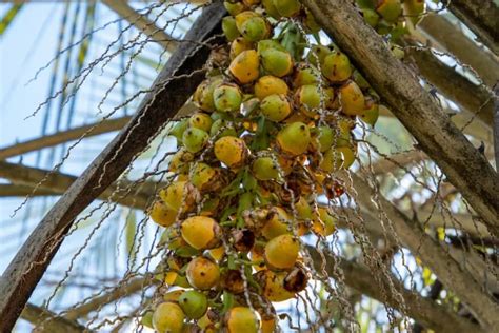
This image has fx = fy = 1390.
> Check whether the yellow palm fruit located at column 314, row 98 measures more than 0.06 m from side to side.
Nope.
